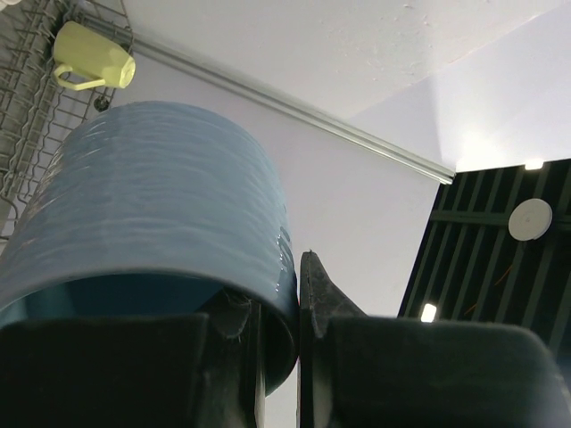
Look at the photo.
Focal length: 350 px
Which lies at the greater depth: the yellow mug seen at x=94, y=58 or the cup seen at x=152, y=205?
The yellow mug.
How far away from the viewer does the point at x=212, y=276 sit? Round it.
8 centimetres.
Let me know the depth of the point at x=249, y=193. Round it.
11 centimetres.
